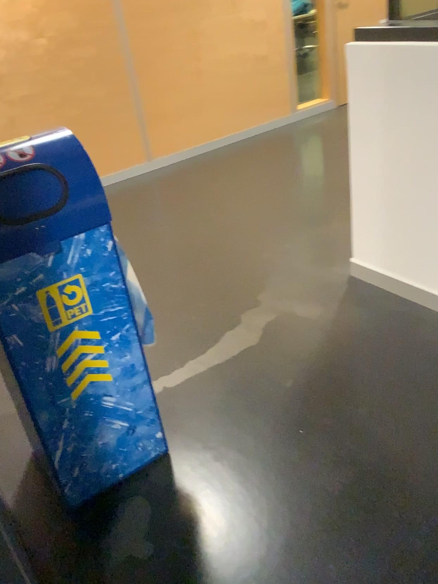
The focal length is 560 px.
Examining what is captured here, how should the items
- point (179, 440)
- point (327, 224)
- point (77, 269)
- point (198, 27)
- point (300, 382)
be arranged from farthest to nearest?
point (198, 27) → point (327, 224) → point (300, 382) → point (179, 440) → point (77, 269)

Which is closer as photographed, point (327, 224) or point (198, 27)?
point (327, 224)

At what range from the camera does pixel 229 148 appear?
495 centimetres

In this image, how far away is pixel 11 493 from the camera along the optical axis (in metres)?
1.83

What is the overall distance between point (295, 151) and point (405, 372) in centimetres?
291

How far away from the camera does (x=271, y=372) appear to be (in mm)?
2190

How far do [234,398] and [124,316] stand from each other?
63cm

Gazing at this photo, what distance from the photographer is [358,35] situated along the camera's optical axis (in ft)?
7.06

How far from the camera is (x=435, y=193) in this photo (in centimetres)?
215

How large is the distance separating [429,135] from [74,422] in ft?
5.23

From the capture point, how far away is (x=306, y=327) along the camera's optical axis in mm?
2422

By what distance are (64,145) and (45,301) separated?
411 millimetres

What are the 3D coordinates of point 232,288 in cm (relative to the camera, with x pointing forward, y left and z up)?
(280, -7, 2)

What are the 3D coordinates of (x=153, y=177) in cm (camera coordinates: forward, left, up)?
(450, 53, 93)

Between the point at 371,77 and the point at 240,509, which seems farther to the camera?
the point at 371,77

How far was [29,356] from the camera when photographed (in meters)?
1.50

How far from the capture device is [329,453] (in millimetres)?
1797

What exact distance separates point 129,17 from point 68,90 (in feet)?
2.48

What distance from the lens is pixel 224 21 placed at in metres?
4.85

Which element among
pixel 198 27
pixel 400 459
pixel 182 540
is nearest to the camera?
pixel 182 540

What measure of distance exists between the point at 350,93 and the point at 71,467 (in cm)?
176

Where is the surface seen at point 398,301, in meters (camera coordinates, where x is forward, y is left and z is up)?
(2.49, -0.79, -0.04)

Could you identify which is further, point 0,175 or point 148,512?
point 148,512
